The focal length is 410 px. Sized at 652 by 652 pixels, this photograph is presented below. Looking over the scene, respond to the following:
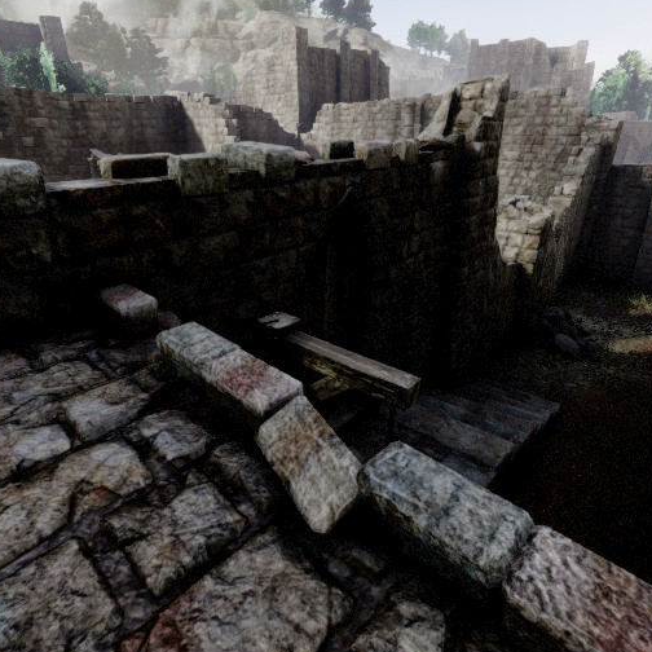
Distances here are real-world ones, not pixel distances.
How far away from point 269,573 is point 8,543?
1.01m

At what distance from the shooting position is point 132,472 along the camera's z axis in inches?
76.2

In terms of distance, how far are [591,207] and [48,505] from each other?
23512 mm

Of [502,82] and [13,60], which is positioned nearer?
[502,82]

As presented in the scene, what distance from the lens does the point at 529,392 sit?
38.7 ft

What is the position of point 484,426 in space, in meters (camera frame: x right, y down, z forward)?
(3.02, 1.89, 8.16)

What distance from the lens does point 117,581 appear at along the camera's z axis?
1.49 m

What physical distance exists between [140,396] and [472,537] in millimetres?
1936

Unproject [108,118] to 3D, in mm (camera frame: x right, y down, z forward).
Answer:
(-11206, -10686, 20248)

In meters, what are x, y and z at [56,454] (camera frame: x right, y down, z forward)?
(-1.32, 0.62, 2.03)

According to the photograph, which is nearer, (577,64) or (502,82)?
(502,82)

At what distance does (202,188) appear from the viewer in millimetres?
3762

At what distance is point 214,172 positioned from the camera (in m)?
3.80

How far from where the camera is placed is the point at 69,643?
132 centimetres

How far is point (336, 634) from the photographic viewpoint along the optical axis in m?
1.36

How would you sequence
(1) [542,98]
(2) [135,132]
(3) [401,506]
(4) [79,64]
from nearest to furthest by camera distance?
(3) [401,506]
(1) [542,98]
(2) [135,132]
(4) [79,64]

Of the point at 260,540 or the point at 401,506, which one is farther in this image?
the point at 260,540

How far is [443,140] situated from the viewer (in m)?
7.48

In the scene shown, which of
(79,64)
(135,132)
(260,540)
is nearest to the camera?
(260,540)

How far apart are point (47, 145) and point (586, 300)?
2569 cm

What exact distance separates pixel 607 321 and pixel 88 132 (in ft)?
82.3

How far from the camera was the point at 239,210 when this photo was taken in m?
4.28

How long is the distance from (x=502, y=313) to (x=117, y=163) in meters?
11.9
